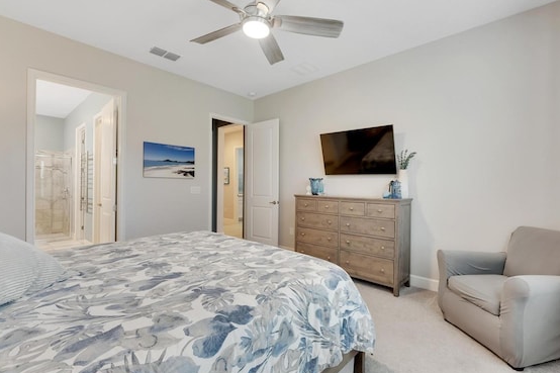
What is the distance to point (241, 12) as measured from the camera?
1900 mm

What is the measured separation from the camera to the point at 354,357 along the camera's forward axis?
165 centimetres

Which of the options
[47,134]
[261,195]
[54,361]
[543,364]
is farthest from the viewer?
[47,134]

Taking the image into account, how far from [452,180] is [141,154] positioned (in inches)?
152

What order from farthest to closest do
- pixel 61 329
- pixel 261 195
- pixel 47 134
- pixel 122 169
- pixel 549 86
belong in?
1. pixel 47 134
2. pixel 261 195
3. pixel 122 169
4. pixel 549 86
5. pixel 61 329

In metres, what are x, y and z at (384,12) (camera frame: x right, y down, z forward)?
(1.00, -1.64, 2.37)

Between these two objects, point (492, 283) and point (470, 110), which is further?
point (470, 110)

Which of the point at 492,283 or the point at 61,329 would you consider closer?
the point at 61,329

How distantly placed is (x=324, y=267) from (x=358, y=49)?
2715 mm

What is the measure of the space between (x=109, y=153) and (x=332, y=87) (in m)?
3.21

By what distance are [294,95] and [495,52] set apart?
2.72 m

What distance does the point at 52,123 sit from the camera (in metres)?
6.64

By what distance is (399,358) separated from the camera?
1.80m

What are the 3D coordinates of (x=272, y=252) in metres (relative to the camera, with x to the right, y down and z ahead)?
(-0.04, 0.46, 1.87)

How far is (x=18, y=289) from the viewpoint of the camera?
1132 mm

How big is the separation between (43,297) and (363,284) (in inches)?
117

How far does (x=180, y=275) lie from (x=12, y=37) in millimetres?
3141

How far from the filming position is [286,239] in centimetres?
455

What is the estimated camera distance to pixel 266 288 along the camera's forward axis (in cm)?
123

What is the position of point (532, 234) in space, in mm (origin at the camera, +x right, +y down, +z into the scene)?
(2240, 420, 2166)

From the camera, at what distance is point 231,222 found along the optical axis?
24.7 feet

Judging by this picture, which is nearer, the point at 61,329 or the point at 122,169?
the point at 61,329

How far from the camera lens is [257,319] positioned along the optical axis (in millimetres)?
1042
